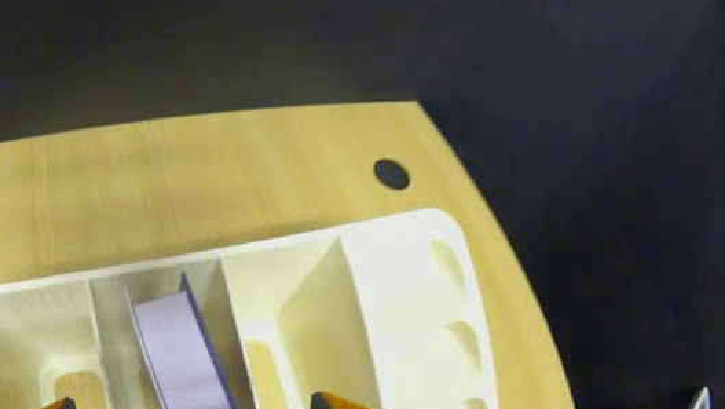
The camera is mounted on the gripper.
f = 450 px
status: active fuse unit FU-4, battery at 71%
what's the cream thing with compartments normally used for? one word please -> storage
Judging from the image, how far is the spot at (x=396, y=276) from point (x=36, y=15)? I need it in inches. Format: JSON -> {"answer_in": 14.4}
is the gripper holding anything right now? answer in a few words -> no, nothing visible
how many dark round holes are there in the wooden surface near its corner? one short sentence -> there is one dark hole near the corner.
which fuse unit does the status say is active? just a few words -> fuse unit FU-4
